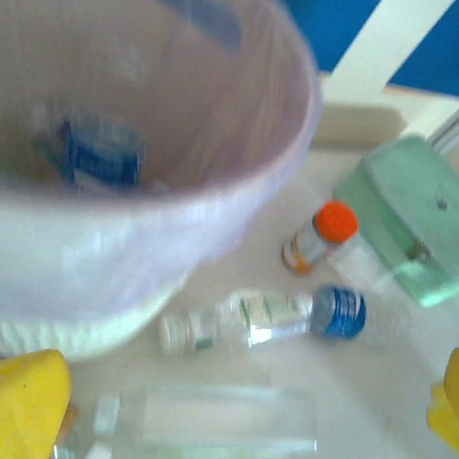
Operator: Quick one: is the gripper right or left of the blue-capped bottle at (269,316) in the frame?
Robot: Left.
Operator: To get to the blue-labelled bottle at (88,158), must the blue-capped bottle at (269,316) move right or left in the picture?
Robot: Left.
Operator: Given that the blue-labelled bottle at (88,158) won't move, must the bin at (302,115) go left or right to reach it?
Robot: Left.
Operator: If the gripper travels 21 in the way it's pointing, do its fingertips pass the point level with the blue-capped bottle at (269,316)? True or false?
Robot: True.
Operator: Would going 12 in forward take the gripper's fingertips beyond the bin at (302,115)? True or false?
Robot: True.
